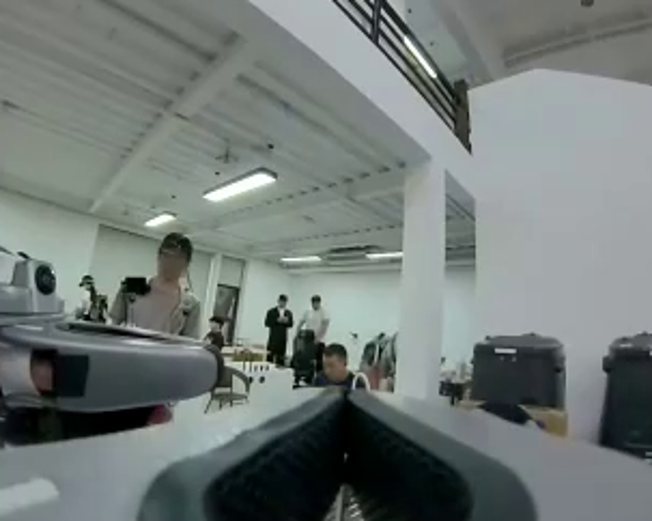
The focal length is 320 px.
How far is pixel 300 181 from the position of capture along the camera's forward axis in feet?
11.919

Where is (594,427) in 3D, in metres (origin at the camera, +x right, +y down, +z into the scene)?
(2.026, 1.338, 1.897)

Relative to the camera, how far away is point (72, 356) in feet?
0.369

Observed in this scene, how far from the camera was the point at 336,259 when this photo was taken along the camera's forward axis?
588.1 cm

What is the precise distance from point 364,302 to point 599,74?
266.34 inches

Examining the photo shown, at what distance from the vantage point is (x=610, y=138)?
209.6 cm

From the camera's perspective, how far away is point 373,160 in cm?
296.2

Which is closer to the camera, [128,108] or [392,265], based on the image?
[128,108]

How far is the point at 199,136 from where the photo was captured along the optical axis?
2.718 metres

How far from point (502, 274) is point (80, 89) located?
151.13 inches

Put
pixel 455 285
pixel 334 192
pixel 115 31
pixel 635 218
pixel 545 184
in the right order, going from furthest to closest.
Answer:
1. pixel 455 285
2. pixel 334 192
3. pixel 545 184
4. pixel 635 218
5. pixel 115 31

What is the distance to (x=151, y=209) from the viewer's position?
4913mm

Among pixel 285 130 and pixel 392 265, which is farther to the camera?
pixel 392 265

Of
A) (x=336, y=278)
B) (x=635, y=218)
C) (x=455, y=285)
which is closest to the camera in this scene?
(x=635, y=218)

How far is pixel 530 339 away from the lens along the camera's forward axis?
198.5 cm

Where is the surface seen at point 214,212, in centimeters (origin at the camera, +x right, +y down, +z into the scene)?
(-180.8, -76.2, 503.3)

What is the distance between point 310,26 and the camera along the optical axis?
138.8cm

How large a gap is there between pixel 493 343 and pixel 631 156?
2019mm

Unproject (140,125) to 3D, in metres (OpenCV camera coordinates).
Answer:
(-1.682, -1.175, 2.554)

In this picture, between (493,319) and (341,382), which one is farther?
(493,319)

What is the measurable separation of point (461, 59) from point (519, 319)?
535.8cm

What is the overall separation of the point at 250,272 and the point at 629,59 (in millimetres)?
8644

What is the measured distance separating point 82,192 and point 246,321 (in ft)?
11.967
